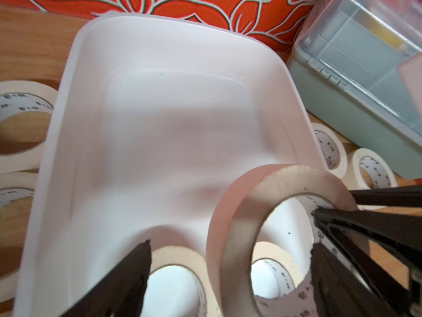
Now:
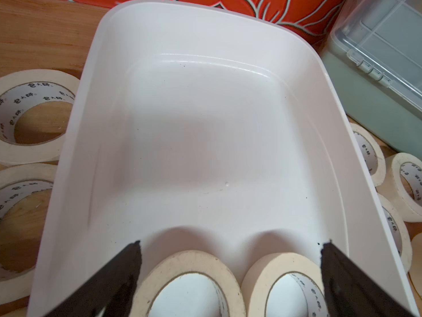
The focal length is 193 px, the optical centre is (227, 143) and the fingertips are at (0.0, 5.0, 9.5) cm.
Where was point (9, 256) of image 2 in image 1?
out of view
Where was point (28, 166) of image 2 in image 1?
[6, 175]
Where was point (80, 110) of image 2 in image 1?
[59, 119]
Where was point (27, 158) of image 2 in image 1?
[4, 167]
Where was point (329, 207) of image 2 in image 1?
[297, 200]
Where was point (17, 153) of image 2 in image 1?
out of view
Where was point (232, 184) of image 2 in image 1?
[209, 183]
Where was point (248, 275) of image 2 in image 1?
[224, 265]
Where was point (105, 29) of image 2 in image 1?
[82, 41]
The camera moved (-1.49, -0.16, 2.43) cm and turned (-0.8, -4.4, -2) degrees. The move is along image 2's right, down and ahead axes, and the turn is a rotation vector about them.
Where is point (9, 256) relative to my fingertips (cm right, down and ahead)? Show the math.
Same point in image 1: out of view, so can't triangulate
Depth ≈ 19.2 cm
Right of the camera ≈ -21.8 cm
Down from the camera ≈ 10.6 cm
Offset = (right, down, depth) − fingertips = (-21.8, 10.6, 19.2) − (0.0, 5.0, 9.5) = (-21.8, 5.6, 9.7) cm
Between the fingers? no
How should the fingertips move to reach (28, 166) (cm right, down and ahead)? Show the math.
Same point in image 1: (6, 175)
Lens distortion: small
Corrected for the turn = (6, 175) rotated by (0.8, 4.4, 2) degrees = (37, 163)
Disparity in x = 37 − 28 = 9 px, too small to triangulate
Depth ≈ 19.6 cm
Right of the camera ≈ -20.4 cm
Down from the camera ≈ 2.2 cm
Offset = (right, down, depth) − fingertips = (-20.4, 2.2, 19.6) − (0.0, 5.0, 9.5) = (-20.4, -2.8, 10.1) cm
Between the fingers? no
